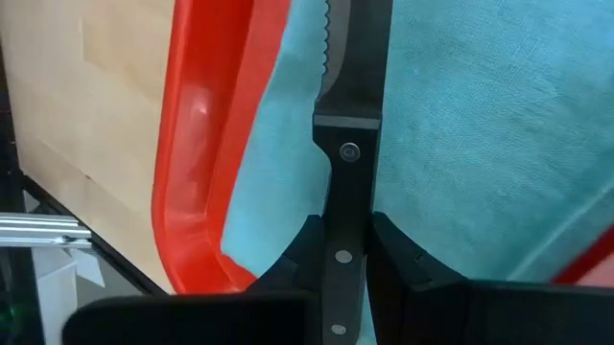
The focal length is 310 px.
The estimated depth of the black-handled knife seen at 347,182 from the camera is nine centimetres.
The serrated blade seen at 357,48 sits eight centimetres from the camera.
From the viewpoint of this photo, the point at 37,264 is thirty-three centimetres away.
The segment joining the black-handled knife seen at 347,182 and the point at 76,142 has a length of twenty-two centimetres.
